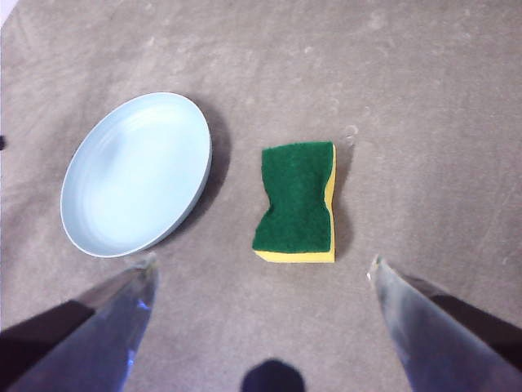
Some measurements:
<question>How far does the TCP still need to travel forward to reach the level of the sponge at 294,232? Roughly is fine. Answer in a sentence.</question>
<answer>The approach-axis offset between the TCP and the sponge at 294,232 is 15 cm.</answer>
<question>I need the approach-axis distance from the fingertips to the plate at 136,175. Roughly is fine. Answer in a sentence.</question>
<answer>The fingertips would draw even with the plate at 136,175 after a forward move of 30 cm.</answer>
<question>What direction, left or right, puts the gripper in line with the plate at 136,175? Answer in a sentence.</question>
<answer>In this image, the plate at 136,175 sits on the gripper's left.</answer>
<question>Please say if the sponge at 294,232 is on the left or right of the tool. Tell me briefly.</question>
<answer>The sponge at 294,232 is positioned to the gripper's right.</answer>
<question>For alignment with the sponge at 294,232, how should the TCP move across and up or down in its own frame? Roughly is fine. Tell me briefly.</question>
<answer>Go 2 cm right and 6 cm down.</answer>
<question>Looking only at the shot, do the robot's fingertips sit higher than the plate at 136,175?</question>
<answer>No.</answer>
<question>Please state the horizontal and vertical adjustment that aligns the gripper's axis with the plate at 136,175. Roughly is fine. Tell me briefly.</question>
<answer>Go 15 cm left and 6 cm down.</answer>
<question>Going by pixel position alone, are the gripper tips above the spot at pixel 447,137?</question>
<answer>No.</answer>
